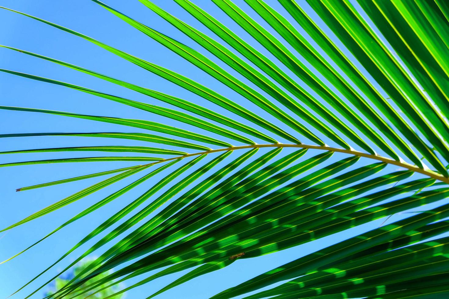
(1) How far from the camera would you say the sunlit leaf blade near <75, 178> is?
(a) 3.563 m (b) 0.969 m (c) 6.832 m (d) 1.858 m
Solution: (b) 0.969 m
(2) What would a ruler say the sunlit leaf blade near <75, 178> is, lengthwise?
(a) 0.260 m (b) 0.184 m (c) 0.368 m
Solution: (a) 0.260 m
